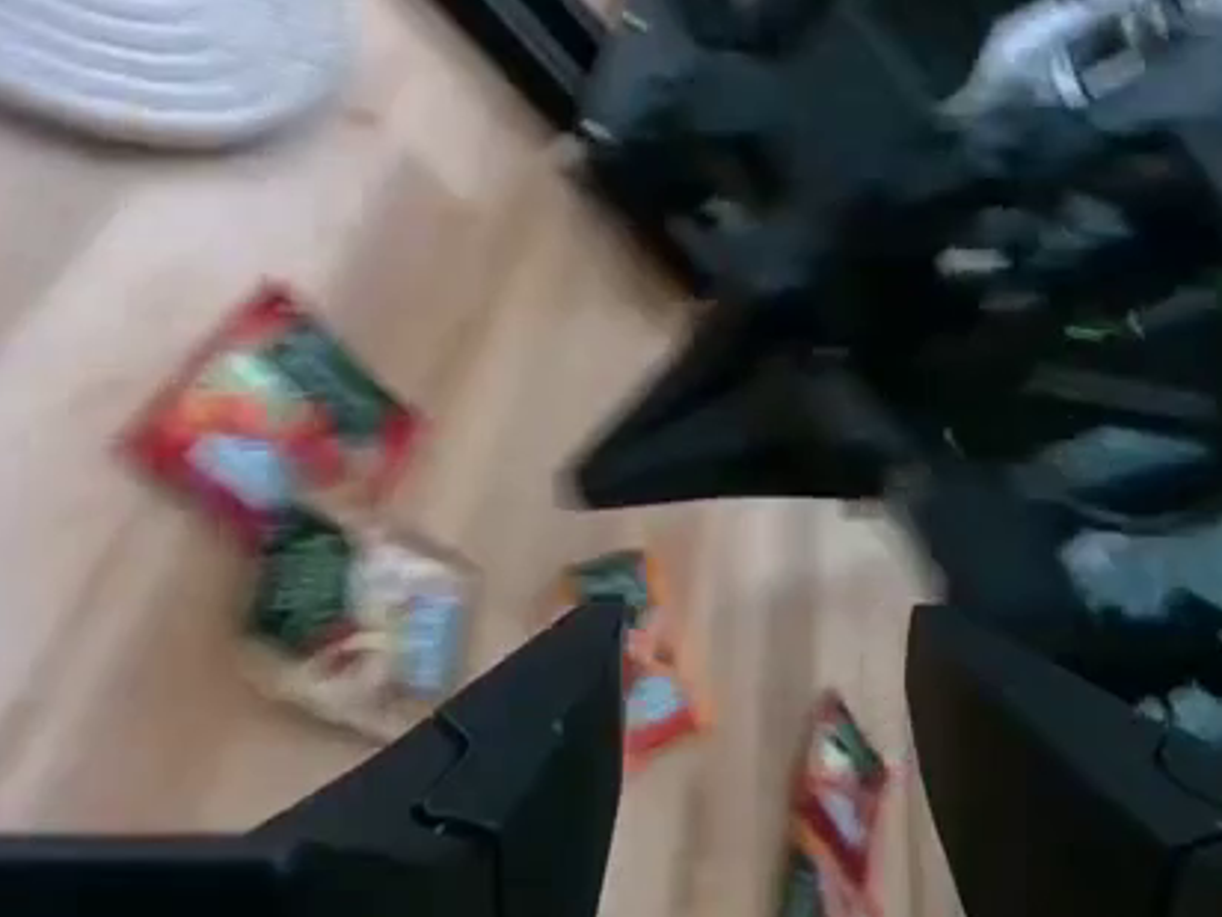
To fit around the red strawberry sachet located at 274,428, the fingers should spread six centimetres.
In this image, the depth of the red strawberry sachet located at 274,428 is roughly twenty-eight centimetres.
